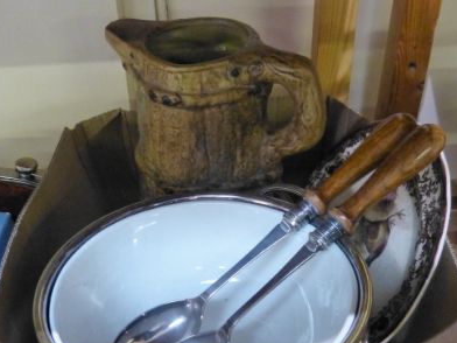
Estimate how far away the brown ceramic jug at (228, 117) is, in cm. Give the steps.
Edge pixels: (131, 106), (326, 107)
True size ≈ 14.9 cm
Size in pixels = √((326 − 131)² + (107 − 106)²) = 195 px
Focal length ≈ 650 px
Depth = focal length × true size / size in pixels = 650 × 14.9 / 195 = 49.7 cm
